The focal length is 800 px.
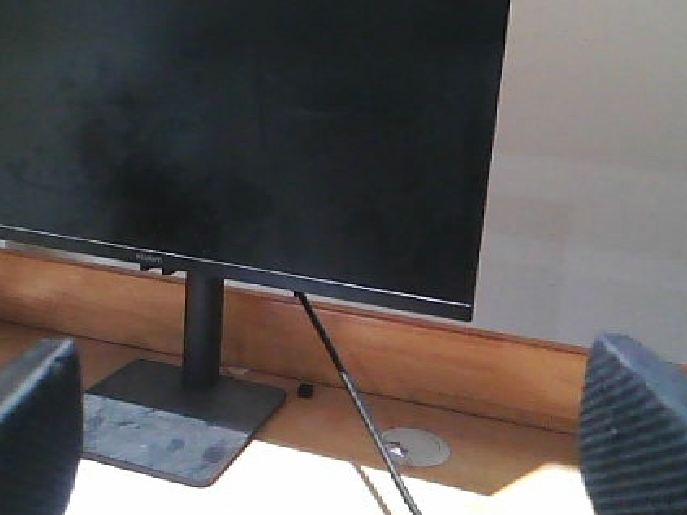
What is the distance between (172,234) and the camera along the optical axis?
27.06 inches

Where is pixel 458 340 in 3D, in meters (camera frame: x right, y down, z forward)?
(0.116, 0.083, 0.824)

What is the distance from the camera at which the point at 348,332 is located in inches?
33.53

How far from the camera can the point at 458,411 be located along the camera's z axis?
2.754 ft

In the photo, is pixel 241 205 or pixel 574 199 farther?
pixel 574 199

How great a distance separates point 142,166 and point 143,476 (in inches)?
9.99

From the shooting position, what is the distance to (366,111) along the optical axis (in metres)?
0.618

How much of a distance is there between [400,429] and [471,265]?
0.782ft

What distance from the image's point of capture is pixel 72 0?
0.670 meters

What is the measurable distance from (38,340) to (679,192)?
75.6cm

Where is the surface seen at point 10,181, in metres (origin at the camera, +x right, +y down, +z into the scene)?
(-0.298, -0.069, 0.722)

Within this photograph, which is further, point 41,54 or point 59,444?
point 41,54

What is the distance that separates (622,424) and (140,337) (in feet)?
2.808

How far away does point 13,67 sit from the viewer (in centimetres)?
69.8

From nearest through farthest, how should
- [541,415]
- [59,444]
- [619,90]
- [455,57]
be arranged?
[59,444] → [455,57] → [541,415] → [619,90]

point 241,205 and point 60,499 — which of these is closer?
point 60,499

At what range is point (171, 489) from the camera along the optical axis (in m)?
0.654

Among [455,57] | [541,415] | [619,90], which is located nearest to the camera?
[455,57]

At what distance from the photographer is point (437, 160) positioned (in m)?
0.610

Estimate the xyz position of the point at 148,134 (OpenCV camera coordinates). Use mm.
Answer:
(-164, -104, 675)

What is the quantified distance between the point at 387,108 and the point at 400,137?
0.081ft

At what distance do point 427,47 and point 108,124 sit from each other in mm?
282

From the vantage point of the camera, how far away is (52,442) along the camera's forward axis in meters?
0.110
